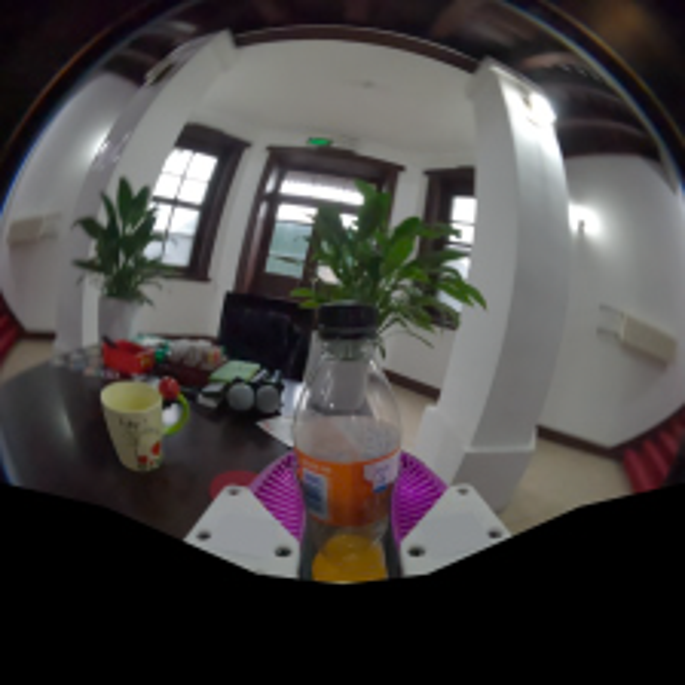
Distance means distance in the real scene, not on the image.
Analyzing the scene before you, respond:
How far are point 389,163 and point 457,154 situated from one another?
927mm

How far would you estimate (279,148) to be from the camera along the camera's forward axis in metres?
2.693

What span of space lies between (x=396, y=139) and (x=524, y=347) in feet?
10.220

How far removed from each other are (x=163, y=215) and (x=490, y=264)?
3305 mm

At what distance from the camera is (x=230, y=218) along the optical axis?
2.909 m

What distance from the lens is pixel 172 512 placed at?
0.194 metres

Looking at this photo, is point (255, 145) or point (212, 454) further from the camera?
point (255, 145)

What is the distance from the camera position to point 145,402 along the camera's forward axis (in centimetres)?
28.8

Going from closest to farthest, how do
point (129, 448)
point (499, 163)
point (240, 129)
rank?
point (129, 448) < point (499, 163) < point (240, 129)

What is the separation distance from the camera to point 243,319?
123.8cm

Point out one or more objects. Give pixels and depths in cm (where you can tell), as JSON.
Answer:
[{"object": "white pillar", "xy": [521, 261], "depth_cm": 87.2}, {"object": "potted green plant", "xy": [383, 270]}, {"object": "yellow-green mug", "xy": [139, 423], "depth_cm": 22.5}, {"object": "clear plastic bottle", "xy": [344, 460]}, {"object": "dark table", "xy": [77, 460]}]

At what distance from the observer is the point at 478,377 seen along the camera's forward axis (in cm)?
105.8

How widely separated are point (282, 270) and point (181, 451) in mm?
3360

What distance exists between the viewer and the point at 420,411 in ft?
8.705

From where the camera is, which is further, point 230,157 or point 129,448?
point 230,157

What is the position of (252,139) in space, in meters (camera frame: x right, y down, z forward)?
(-1.257, -2.761, 2.687)

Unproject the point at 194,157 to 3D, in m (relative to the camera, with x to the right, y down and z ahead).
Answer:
(-1.902, -2.327, 2.340)

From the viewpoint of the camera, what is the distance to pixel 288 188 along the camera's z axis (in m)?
3.234
